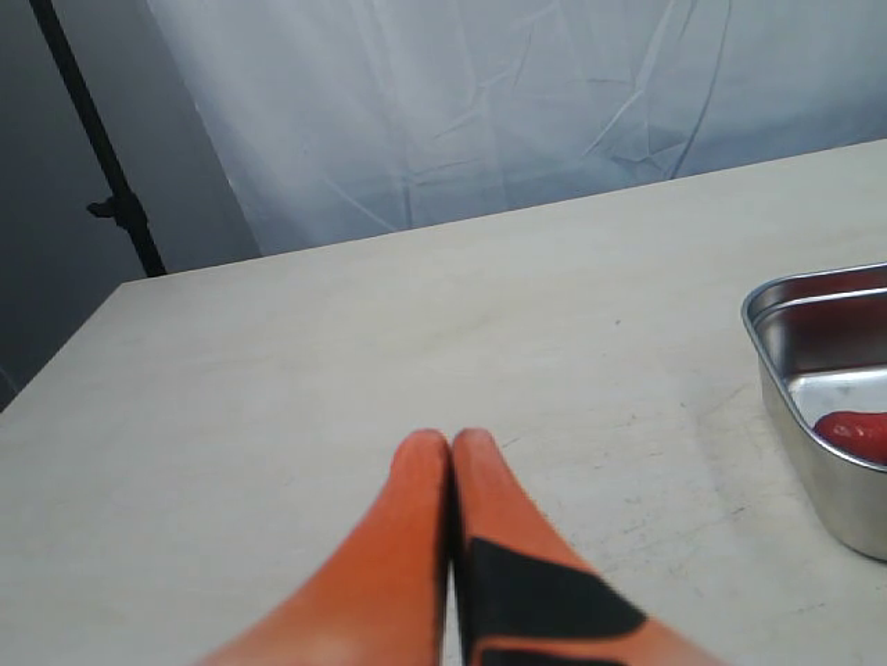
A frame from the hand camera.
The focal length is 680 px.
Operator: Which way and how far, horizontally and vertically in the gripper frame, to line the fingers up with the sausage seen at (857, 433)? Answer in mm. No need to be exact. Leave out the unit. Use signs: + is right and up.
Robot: [197, -103]
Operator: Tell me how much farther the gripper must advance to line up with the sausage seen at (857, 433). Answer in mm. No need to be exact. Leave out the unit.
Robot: 186
